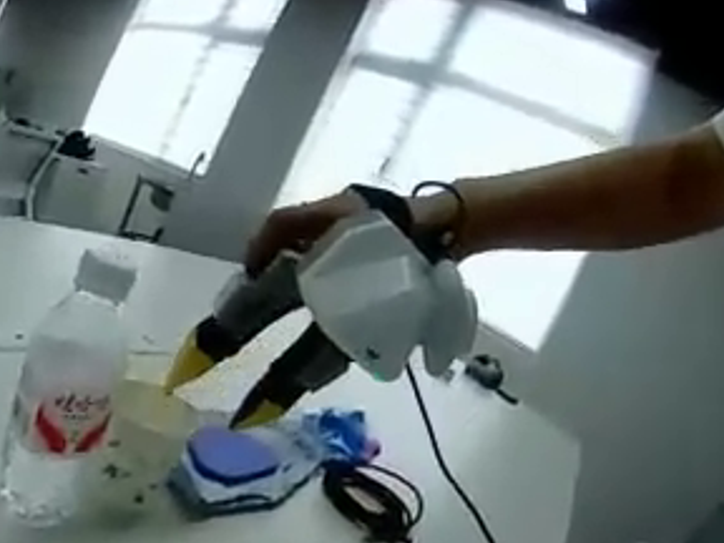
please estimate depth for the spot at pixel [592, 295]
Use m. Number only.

2.435

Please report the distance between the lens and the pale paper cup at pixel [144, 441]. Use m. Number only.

0.298

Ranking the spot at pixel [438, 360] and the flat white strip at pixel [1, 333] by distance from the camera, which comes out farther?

flat white strip at pixel [1, 333]

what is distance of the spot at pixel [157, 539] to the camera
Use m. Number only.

0.308

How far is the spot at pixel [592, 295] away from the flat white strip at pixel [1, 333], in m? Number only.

2.486

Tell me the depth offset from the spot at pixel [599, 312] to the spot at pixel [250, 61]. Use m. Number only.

1.182

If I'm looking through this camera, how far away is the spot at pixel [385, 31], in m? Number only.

3.157

